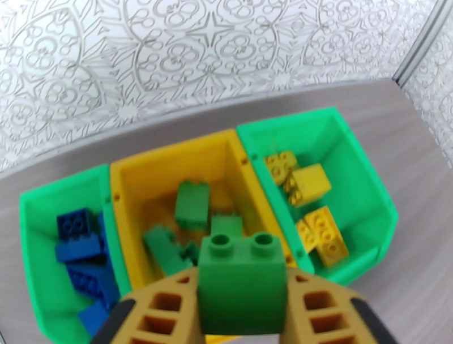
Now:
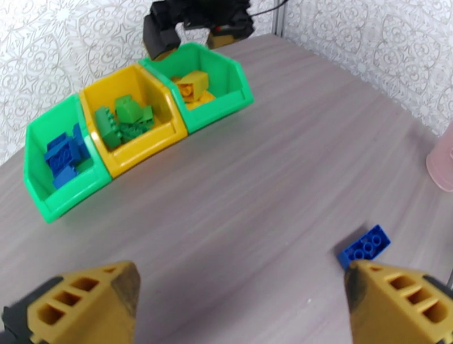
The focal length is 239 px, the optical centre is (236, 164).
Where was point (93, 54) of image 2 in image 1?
[147, 54]
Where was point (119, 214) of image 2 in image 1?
out of view
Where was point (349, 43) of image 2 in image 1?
out of view
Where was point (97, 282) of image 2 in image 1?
on the gripper
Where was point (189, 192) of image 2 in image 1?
out of view
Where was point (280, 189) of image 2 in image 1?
out of view
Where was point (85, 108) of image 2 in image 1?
[127, 246]
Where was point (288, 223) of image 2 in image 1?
out of view
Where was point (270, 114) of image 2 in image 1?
[384, 265]
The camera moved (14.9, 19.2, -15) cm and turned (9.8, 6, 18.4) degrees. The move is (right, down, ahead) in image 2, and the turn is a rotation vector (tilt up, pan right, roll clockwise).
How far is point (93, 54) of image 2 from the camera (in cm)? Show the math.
Same point in image 1: (147, 54)
Lens distortion: too large to triangulate
Estimated depth ≈ 39.3 cm
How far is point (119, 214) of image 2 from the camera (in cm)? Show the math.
Same point in image 1: out of view, so can't triangulate
Estimated depth ≈ 27.1 cm
